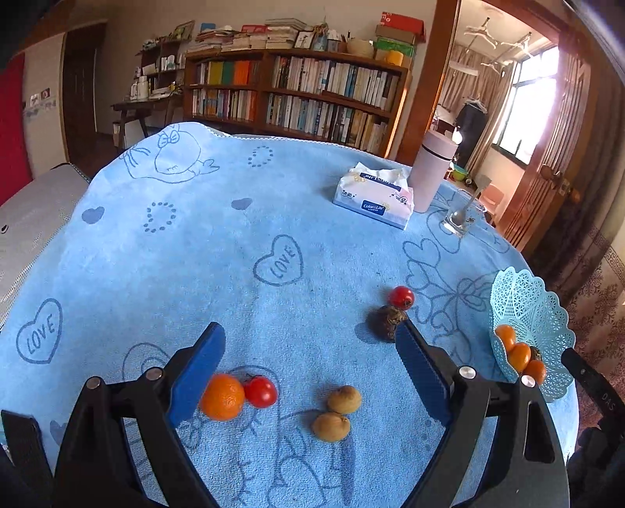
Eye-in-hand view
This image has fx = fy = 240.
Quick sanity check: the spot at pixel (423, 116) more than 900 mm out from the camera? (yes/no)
Yes.

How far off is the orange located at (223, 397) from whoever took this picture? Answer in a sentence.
Looking through the camera, the orange located at (223, 397) is about 140 mm away.

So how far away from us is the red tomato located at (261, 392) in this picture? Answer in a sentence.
From the lens, the red tomato located at (261, 392) is about 159 mm away.

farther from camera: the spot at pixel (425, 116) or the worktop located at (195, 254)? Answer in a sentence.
Of the spot at pixel (425, 116) and the worktop located at (195, 254), the one with the larger depth is the spot at pixel (425, 116).

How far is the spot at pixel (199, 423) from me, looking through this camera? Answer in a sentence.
The spot at pixel (199, 423) is at a depth of 141 mm.

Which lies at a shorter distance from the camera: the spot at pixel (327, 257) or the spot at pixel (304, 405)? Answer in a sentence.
Between the spot at pixel (327, 257) and the spot at pixel (304, 405), the one more in the foreground is the spot at pixel (304, 405).

